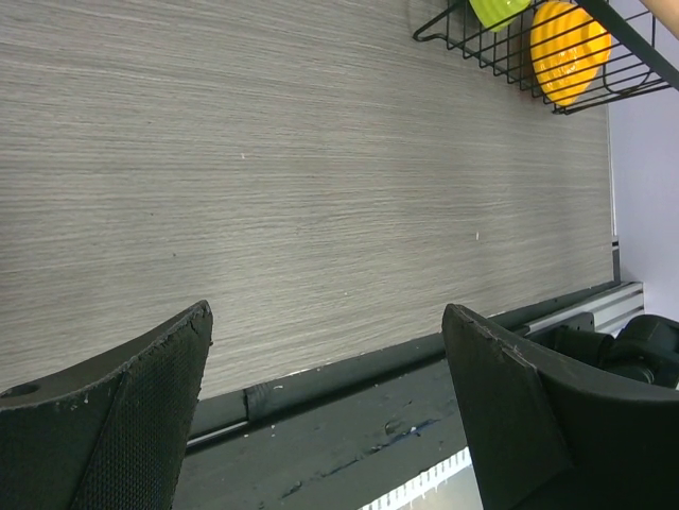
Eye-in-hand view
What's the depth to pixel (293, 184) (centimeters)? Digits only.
33.6
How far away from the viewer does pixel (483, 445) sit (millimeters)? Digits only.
110
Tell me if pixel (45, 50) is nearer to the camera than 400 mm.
yes
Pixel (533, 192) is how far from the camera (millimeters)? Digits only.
534
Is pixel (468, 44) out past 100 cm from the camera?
no
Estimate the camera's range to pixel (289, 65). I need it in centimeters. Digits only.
33.3
